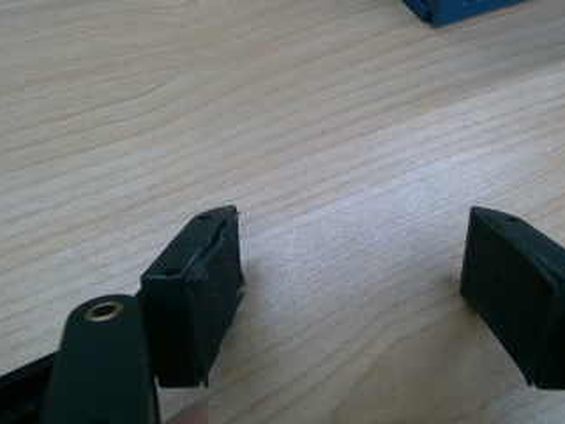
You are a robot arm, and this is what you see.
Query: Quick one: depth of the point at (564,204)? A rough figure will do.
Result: Maybe 11 cm.
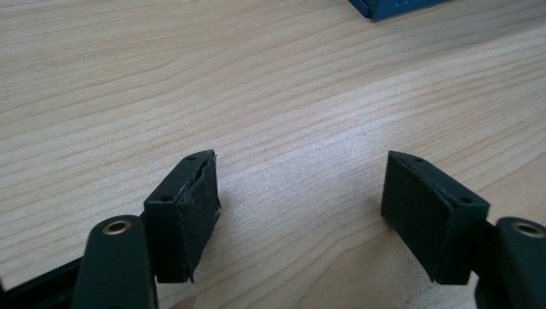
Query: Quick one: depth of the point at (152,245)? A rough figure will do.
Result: Maybe 6 cm.
